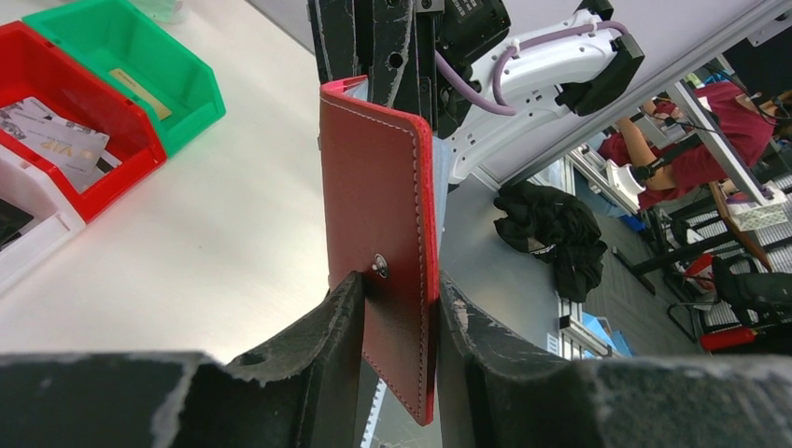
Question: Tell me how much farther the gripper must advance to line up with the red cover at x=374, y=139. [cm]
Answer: 1.7

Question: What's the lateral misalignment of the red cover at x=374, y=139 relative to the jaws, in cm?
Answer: left by 0.6

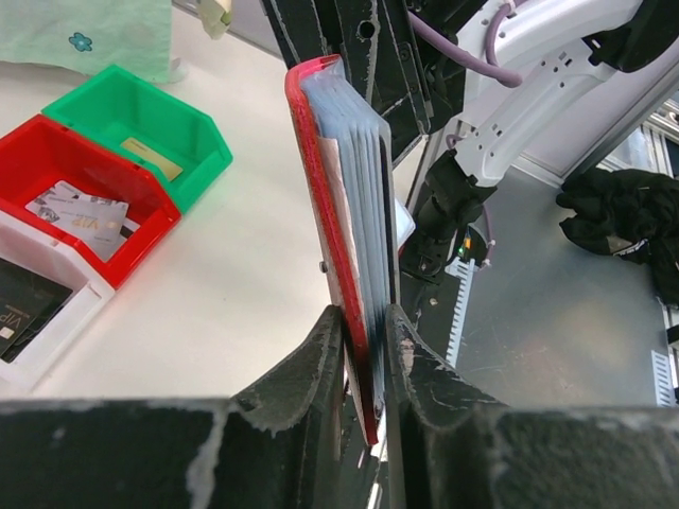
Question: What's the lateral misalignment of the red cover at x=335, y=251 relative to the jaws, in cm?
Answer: left by 0.7

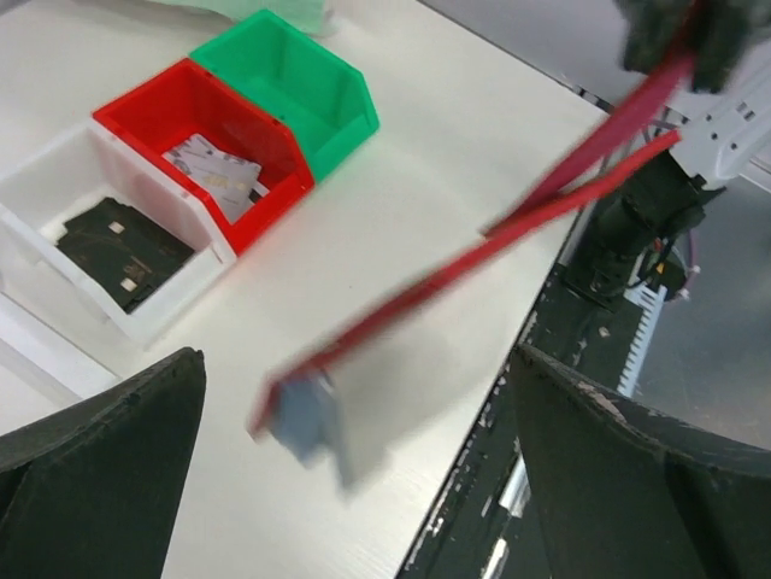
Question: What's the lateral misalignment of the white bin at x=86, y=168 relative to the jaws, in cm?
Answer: left by 25.8

